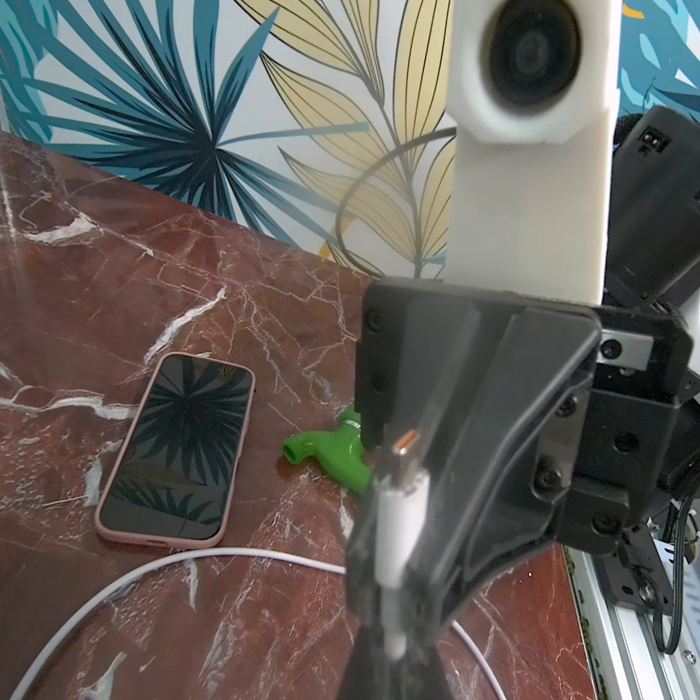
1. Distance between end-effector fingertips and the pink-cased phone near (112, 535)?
23.1 centimetres
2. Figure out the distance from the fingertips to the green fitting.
24.7 centimetres
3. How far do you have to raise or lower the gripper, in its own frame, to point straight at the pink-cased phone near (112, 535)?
down 10.0 centimetres
